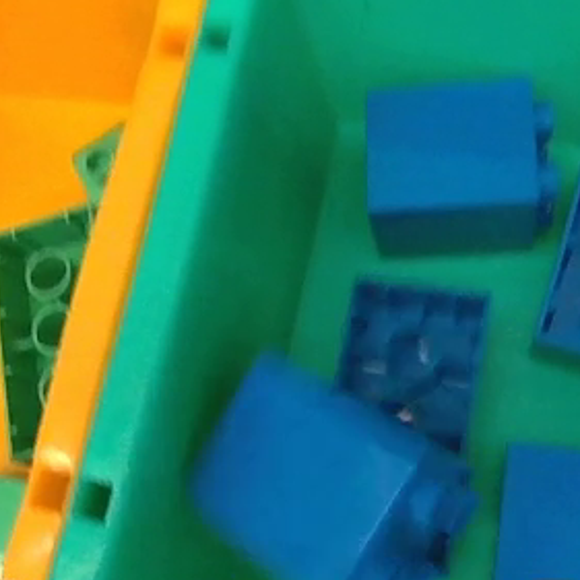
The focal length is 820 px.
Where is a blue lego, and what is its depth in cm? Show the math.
Position in the image: (331, 494)
Endpoints: (212, 433), (446, 565)
Apparent size = √((446 − 212)² + (565 − 433)²) = 269 px
Real size ≈ 5.2 cm
Depth = focal length × real size / apparent size = 820 × 5.2 / 269 = 15.9 cm
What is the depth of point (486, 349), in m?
0.203
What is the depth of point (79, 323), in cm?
14.8
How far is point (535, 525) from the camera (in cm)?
16.0
